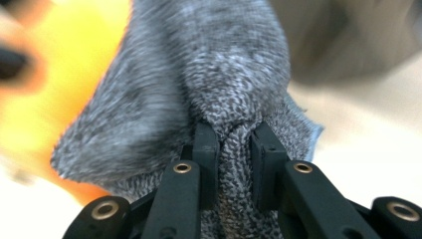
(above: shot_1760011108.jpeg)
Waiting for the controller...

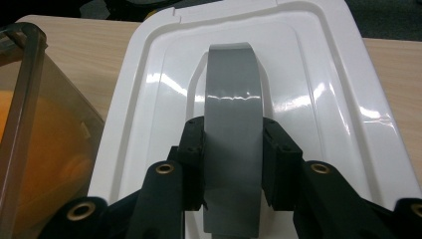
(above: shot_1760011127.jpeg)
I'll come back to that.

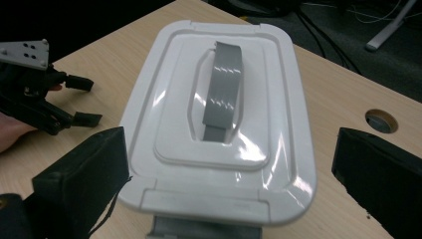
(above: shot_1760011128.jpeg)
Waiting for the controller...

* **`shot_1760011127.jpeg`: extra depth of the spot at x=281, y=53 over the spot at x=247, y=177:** 62 millimetres
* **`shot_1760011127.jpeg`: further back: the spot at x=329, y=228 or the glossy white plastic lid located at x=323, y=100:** The glossy white plastic lid located at x=323, y=100
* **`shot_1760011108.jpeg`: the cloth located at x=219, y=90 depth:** 84 millimetres
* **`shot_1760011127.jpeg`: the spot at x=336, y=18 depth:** 138 millimetres
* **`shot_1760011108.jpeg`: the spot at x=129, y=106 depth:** 84 millimetres
